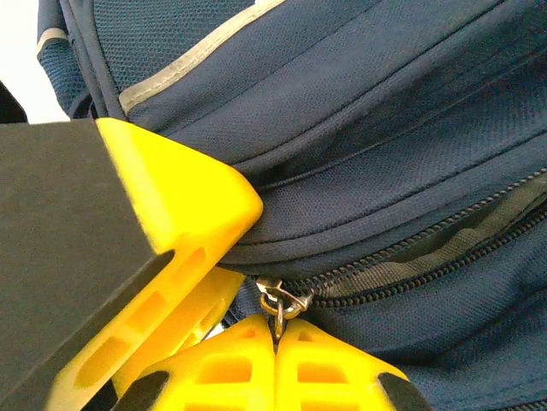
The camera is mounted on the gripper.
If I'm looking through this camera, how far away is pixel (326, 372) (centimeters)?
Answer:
7.2
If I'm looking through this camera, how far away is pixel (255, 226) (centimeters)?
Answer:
8.7
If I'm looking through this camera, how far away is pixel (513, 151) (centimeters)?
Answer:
7.7
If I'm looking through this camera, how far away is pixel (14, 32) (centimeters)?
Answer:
34.3
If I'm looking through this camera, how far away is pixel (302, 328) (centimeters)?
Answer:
8.4
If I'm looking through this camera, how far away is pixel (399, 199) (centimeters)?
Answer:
7.9
